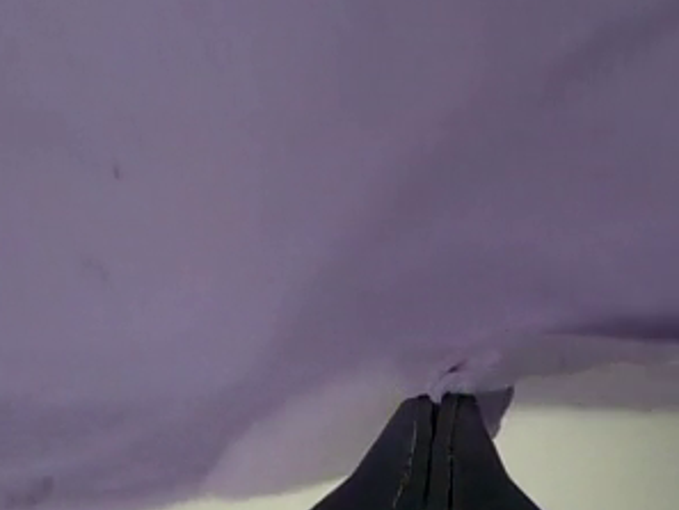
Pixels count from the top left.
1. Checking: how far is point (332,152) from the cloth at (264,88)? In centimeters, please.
Around 3.4 cm, point to point.
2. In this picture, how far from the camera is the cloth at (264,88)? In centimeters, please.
Maybe 31.5 cm.
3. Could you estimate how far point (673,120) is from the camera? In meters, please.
Looks like 0.236 m.
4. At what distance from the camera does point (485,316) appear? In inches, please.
Approximately 11.3 in.
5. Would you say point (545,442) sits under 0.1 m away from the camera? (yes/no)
no
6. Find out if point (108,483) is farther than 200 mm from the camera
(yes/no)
yes
